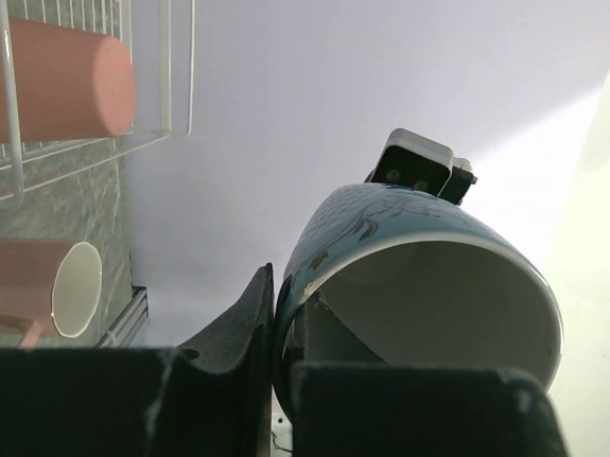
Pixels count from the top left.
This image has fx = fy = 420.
Distance of the salmon cup at pixel x=44, y=88 from the lens (centimeters)? Tell me briefly.
About 22.1 centimetres.
Is the blue mug at pixel x=394, y=236 nearer than 20 centimetres to the camera or not? Yes or no?
Yes.
I want to know how far the blue mug at pixel x=394, y=236 is from the salmon cup at pixel x=44, y=88. Report lengths in centimeters. Tell me briefly.
About 21.4 centimetres, straight-line.
Depth to the grey marble table at pixel x=65, y=199, please. Report lengths in centimeters. Tell me briefly.
Estimated at 53.0 centimetres.
Where along the depth axis is the pale pink cup at pixel x=33, y=279, counting from the camera (centimeters)? Answer in a sentence.
Its depth is about 31.5 centimetres.
dist the point at x=448, y=312 to the point at x=260, y=229 (centimeters)? Answer in a sentence.
That's roughly 67.7 centimetres.
Check whether the distance from the camera to the point at x=448, y=312 exceeds 40 centimetres. Yes or no?
No.
I'd like to know how much farther the point at x=499, y=156 is than the point at x=109, y=84 from where the camera is. Report lengths in centimeters. Answer in a sentence.
The gap is 55.2 centimetres.
